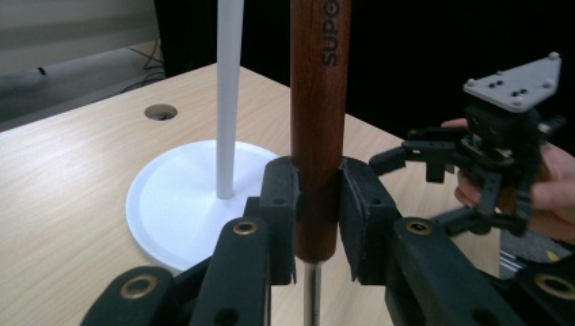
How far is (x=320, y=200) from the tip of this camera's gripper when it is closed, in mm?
17

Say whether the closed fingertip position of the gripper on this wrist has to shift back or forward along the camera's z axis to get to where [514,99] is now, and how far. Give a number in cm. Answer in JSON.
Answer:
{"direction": "forward", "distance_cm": 11.2}

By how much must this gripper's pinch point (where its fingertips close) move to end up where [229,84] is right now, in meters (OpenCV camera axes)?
(-0.059, -0.075, 0.140)

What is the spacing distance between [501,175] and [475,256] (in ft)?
0.536

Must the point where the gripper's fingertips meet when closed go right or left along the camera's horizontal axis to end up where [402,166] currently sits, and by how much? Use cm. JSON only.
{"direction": "right", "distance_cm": 10.9}

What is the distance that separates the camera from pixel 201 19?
3.584ft

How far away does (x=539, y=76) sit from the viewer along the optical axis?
0.235 meters

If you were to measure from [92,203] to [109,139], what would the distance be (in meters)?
0.116

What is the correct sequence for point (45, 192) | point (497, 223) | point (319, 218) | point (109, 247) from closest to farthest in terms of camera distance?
point (319, 218) → point (497, 223) → point (109, 247) → point (45, 192)

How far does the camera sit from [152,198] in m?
0.325

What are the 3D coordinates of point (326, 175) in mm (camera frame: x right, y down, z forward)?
(12, 4, 94)

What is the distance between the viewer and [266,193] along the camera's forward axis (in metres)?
0.082

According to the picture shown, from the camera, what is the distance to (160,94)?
0.509 meters

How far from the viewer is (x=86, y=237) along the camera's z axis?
0.290m

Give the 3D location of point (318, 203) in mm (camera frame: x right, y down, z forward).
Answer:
(10, 13, 97)

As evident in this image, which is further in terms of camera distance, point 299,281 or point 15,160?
point 15,160

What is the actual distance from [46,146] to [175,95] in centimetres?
20.6

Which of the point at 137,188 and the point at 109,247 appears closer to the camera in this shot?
the point at 109,247

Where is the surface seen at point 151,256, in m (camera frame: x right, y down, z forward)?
(-0.129, 0.087, 0.276)

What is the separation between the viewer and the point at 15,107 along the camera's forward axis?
1432 mm

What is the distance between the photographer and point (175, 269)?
10.66 inches

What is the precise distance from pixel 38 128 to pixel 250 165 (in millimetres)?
290

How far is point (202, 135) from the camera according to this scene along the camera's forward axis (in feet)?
1.463

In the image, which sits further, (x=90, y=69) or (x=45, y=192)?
(x=90, y=69)

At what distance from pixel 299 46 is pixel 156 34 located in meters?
1.949

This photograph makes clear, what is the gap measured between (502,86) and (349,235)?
23.7 centimetres

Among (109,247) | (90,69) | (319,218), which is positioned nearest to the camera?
(319,218)
